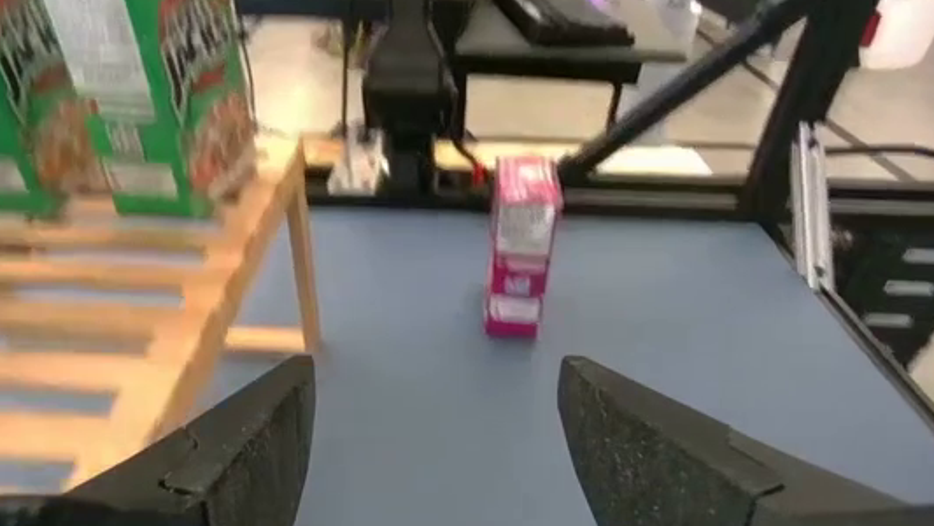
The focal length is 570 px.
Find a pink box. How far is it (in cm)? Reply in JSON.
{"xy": [528, 188], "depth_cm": 38.0}
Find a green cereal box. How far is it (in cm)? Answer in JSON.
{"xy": [142, 11], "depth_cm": 20.7}
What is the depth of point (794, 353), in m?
0.424
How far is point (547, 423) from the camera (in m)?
0.374
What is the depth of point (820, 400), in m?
0.386
